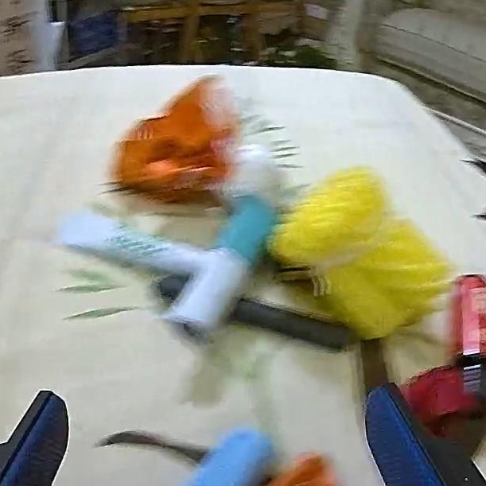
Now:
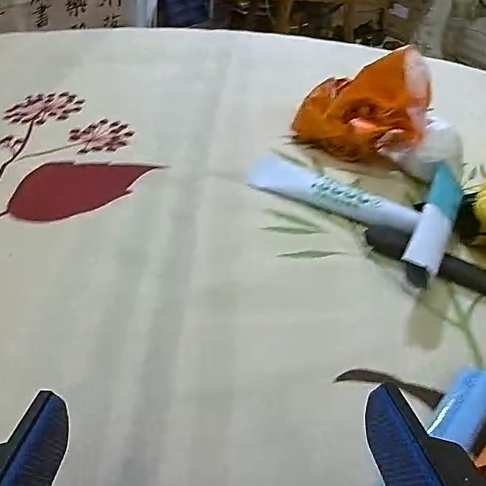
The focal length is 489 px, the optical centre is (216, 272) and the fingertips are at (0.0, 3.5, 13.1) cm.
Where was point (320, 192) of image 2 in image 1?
[116, 245]
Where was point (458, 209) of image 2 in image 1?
[262, 246]
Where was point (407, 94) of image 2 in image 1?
[208, 129]
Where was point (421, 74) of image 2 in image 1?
[223, 105]
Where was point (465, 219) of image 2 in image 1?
[273, 256]
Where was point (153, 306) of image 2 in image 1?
out of view
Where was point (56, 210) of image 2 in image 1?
out of view
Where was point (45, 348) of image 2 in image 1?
out of view
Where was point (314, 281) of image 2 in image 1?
[98, 341]
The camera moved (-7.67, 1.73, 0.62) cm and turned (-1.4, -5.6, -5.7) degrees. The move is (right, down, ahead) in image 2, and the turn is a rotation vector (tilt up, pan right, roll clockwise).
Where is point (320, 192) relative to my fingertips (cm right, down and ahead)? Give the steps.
Same point in image 1: (116, 245)
Lens distortion: small
Corrected for the turn = (116, 245) rotated by (1.4, 5.6, 5.7) degrees = (168, 226)
Disparity in x = 168 - 320 = -152 px
Pixels from centre = 168 - 216 = -48 px
Depth = (focal length * move right - pixels from centre * move ahead) / disparity = (489 * (-7.67) - (-48) * 0.62) / (-152) = (-3750.63 - (-29.76)) / (-152) = -3720.87 / (-152) = 24.5 cm
Right of the camera ~ 5.4 cm
Down from the camera ~ -4.1 cm
Offset = (right, down, depth) - fingertips = (5.4, -4.1, 24.5) - (0.0, 3.5, 13.1) = (5.4, -7.6, 11.4) cm
Is that point where the fingertips would close? no
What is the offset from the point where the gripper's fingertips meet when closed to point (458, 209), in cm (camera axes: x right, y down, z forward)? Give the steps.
Same point in image 1: (262, 246)
Lens distortion: too large to triangulate
Depth ~ 22.9 cm
Right of the camera ~ 12.5 cm
Down from the camera ~ -3.3 cm
Offset = (right, down, depth) - fingertips = (12.5, -3.3, 22.9) - (0.0, 3.5, 13.1) = (12.5, -6.8, 9.8) cm
Is that point where the fingertips would close? no
